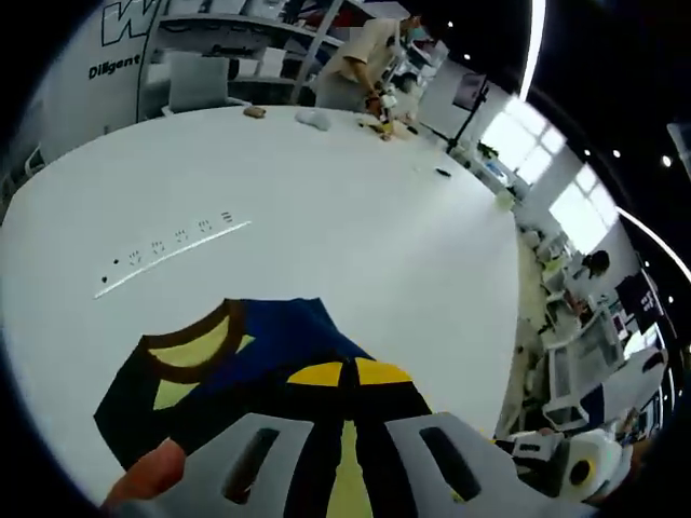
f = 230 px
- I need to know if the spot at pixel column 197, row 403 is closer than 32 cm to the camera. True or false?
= true
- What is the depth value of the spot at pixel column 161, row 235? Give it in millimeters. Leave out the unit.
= 253
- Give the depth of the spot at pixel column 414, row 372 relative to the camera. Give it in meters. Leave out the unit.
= 0.289
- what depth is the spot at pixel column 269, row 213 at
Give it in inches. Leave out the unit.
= 14.7
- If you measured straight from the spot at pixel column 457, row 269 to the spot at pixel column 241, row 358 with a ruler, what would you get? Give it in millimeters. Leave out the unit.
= 483
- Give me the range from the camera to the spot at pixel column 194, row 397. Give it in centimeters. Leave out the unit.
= 15.9
